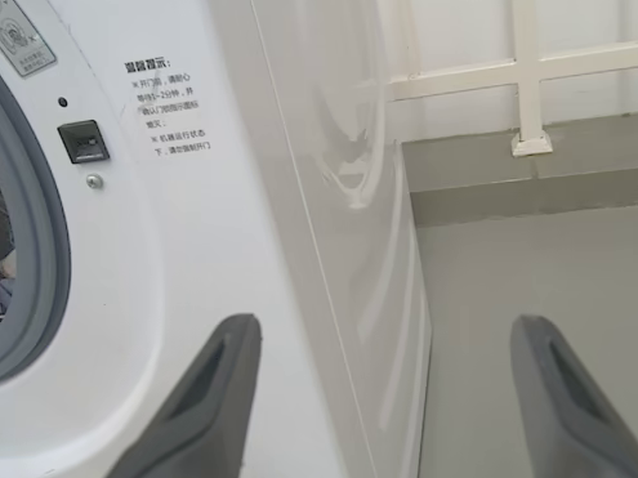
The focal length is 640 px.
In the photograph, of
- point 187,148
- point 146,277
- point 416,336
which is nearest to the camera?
point 187,148

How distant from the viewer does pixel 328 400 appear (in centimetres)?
37.3

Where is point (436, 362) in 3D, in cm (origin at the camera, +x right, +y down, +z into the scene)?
(14.3, 15.1, 77.0)

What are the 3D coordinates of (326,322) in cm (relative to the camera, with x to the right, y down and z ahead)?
(0.4, 5.0, 37.8)

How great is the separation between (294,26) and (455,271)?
64.6 cm

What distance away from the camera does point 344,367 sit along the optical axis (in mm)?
407

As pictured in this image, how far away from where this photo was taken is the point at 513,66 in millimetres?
994

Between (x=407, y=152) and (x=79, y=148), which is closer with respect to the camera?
(x=79, y=148)

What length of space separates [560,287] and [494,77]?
0.37 metres

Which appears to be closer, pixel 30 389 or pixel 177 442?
pixel 177 442

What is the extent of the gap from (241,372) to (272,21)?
0.27 meters

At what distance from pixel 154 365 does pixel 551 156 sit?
0.84 metres

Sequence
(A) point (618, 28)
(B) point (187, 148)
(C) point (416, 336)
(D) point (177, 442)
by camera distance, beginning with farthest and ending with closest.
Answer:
(A) point (618, 28) → (C) point (416, 336) → (B) point (187, 148) → (D) point (177, 442)

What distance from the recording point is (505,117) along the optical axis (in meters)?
1.09

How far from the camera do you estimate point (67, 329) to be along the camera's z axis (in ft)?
1.33

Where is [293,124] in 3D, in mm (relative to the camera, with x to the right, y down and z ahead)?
(-14, -62, 343)

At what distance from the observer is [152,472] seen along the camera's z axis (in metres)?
0.07

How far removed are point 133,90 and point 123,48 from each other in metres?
0.02

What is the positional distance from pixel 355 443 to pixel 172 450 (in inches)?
14.38

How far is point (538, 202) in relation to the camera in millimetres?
1007

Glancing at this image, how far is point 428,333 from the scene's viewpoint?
2.599ft

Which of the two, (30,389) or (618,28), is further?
(618,28)

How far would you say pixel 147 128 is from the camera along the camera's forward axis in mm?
298
